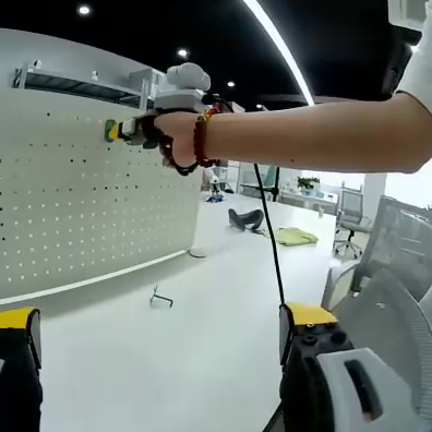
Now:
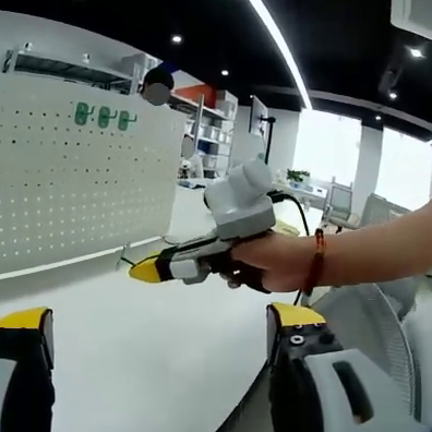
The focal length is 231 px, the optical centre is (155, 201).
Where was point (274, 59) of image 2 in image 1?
[278, 67]
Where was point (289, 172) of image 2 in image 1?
[299, 180]
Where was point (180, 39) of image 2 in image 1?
[186, 53]
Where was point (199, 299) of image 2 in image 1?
[224, 314]
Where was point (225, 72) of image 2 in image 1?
[231, 84]
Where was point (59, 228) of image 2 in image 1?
[79, 248]
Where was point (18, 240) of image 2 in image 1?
[37, 260]
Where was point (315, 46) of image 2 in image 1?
[318, 51]
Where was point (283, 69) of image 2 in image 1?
[287, 76]
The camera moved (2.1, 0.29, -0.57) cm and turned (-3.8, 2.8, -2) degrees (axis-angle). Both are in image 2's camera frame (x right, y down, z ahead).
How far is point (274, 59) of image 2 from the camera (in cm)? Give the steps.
In image 1: (278, 67)
Lens distortion: too large to triangulate
Estimated depth ≈ 320.9 cm
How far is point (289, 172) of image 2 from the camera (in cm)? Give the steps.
In image 1: (299, 180)
Lens distortion: too large to triangulate
Estimated depth ≈ 360.3 cm
